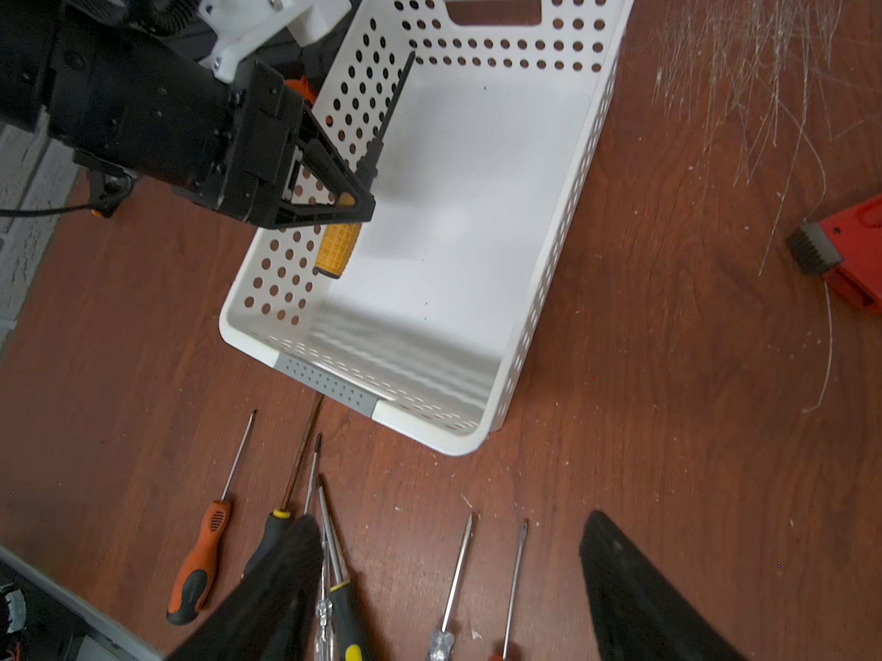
Does the ray from the fingers go within 2 inches of the white perforated bin at column 407, row 338?
Answer: no
How far to the left or right of where the gripper is pointing is the screwdriver at column 194, row 581 in inches? No need to be exact. Count left as positive.
Answer: 8
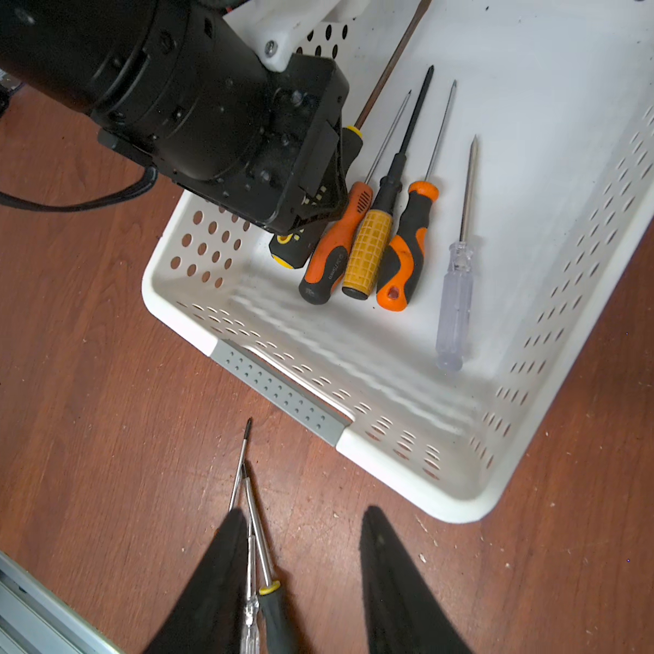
How far to the left or right of where the gripper is pointing is the flat-blade screwdriver at column 453, row 321 in inches? No need to be exact. Count left as positive.
Answer: -4
